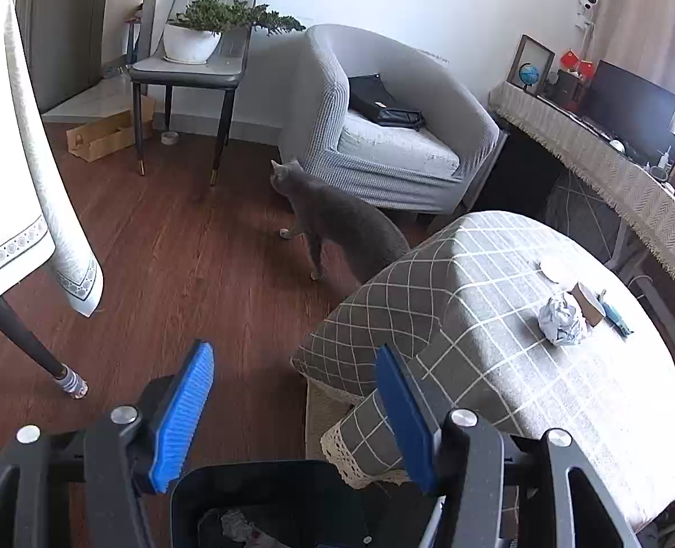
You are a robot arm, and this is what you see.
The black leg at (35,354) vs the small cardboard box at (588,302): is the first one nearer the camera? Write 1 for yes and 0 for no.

0

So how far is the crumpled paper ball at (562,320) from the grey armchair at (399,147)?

approx. 91.9 centimeters

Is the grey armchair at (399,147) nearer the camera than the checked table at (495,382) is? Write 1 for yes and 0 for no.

0

